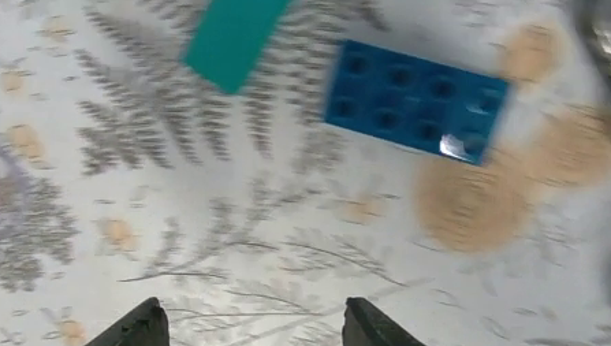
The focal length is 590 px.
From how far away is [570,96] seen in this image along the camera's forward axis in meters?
0.227

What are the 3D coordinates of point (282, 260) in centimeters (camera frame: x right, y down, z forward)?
(-1.0, 3.8, 25.6)

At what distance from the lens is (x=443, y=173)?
23.9 centimetres

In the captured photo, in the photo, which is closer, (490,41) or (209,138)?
(490,41)

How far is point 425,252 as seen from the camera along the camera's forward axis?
0.247m

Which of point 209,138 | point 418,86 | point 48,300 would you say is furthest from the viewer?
point 48,300

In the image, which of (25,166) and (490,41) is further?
(25,166)

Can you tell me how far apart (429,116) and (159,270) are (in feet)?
0.444

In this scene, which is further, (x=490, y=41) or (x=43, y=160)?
(x=43, y=160)

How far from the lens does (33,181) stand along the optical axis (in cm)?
26.3

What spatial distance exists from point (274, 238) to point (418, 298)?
67 mm

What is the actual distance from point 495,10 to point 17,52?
0.634ft

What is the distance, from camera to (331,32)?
23.3 cm

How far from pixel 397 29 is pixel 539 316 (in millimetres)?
129

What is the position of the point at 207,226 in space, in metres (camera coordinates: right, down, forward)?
(-0.044, 0.024, 0.257)

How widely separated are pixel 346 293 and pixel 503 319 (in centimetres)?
6.6

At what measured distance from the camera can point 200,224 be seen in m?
0.257

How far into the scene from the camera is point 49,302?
27.7 cm

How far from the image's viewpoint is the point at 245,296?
10.30 inches

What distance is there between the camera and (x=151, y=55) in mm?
244

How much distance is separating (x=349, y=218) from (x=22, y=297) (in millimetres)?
166

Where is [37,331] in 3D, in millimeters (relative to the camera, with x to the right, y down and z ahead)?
(-135, 79, 281)

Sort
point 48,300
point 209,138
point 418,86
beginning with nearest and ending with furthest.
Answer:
point 418,86 < point 209,138 < point 48,300
